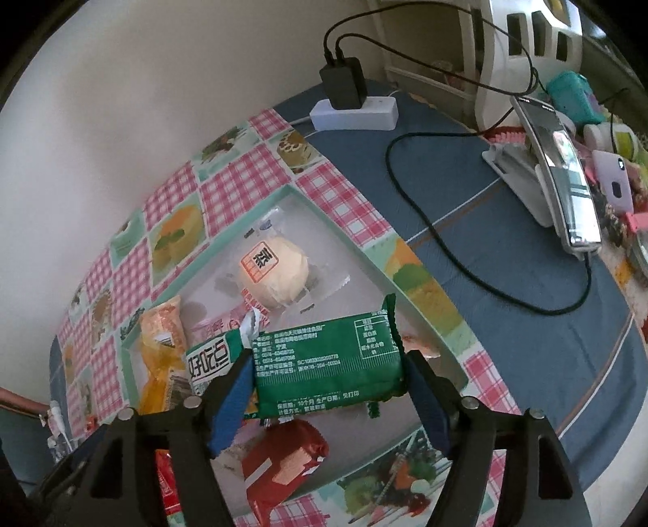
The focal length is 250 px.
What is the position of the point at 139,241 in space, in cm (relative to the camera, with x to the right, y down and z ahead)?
(-32.8, -7.6, 33.7)

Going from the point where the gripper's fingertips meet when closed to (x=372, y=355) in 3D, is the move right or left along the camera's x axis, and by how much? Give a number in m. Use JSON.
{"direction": "right", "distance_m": 0.019}

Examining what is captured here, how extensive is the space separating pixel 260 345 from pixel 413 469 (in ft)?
0.465

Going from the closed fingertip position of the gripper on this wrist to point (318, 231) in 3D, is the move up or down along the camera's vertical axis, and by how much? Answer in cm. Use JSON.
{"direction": "up", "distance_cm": 8.5}

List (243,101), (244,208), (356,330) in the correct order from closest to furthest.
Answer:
(356,330)
(244,208)
(243,101)

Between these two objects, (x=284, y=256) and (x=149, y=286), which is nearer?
(x=284, y=256)

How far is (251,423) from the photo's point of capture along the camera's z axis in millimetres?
155

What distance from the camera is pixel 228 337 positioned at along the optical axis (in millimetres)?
139

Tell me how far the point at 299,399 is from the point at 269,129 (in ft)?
1.256

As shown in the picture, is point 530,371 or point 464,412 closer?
point 464,412

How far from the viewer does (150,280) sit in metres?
0.296

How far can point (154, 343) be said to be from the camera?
197 millimetres

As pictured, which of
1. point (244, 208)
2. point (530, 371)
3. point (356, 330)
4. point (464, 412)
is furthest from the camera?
point (244, 208)

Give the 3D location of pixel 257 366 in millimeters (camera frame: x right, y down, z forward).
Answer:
(-33, 38, 110)

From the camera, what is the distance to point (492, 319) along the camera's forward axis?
160mm

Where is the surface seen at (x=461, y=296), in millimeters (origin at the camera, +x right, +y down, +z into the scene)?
(103, 8, 174)

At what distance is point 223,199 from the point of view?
0.994ft

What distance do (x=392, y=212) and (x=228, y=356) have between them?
182 mm

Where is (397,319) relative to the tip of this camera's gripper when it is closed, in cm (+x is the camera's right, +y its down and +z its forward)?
(5.1, -1.2, 5.0)

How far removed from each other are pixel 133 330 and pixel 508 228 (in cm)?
41.7

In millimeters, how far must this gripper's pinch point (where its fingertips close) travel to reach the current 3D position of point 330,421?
73

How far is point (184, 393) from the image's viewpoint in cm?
16.4

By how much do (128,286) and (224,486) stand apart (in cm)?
33.4

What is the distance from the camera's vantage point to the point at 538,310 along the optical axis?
14.6 centimetres

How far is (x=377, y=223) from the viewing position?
21.9cm

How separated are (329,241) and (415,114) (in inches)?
9.21

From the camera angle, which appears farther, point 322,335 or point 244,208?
point 244,208
